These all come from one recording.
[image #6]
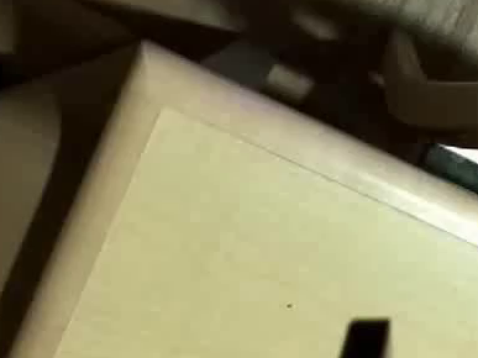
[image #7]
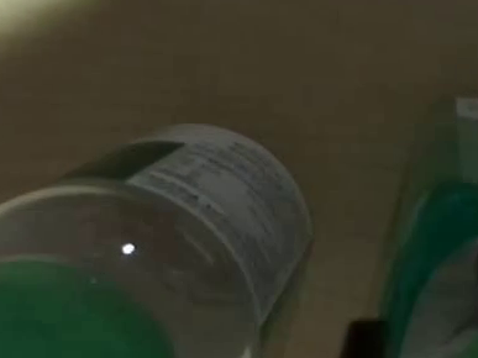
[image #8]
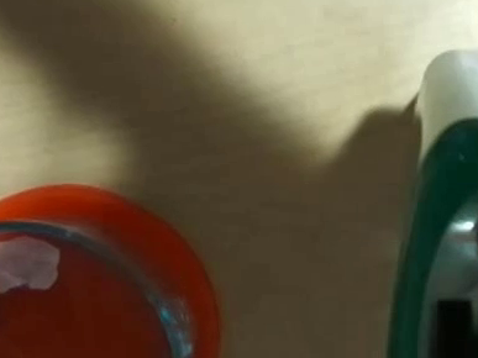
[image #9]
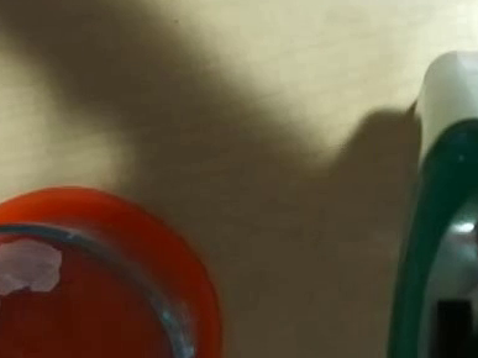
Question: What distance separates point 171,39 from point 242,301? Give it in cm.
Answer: 14.9 centimetres

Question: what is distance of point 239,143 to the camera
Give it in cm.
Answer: 51.4 centimetres

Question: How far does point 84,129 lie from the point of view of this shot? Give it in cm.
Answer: 53.0 centimetres

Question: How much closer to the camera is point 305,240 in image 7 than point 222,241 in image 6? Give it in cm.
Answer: 23.6 centimetres

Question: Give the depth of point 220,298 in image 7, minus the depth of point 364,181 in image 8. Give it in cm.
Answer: -27.4 centimetres

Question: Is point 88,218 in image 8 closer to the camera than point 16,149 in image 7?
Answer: no

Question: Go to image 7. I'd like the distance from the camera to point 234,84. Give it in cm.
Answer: 34.6 centimetres

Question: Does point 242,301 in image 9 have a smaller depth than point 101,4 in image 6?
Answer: yes

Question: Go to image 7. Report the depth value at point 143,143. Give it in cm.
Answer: 31.1 centimetres

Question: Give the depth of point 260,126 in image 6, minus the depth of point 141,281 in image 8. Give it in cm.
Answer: 8.8 centimetres

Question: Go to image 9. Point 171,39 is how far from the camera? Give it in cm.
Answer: 51.2 centimetres

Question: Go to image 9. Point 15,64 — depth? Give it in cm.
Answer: 53.1 centimetres

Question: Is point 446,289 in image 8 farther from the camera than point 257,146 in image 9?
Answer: no

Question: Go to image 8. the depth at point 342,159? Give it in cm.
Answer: 50.6 centimetres

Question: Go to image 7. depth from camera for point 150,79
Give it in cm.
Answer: 35.2 centimetres

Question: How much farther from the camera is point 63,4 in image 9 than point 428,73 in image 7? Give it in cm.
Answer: 19.0 centimetres

